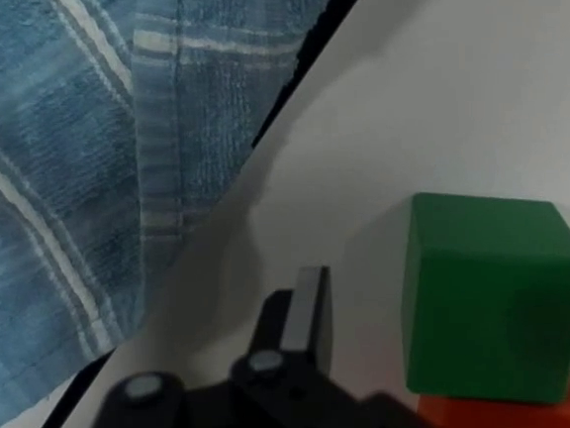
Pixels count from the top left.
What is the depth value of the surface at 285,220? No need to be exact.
Somewhere near 242 millimeters.

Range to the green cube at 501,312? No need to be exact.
About 190 millimeters.

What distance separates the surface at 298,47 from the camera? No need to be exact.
Maybe 210 millimeters.

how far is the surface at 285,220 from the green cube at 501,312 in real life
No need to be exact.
roughly 85 millimeters

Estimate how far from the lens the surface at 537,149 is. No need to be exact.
Looks like 220 millimeters.

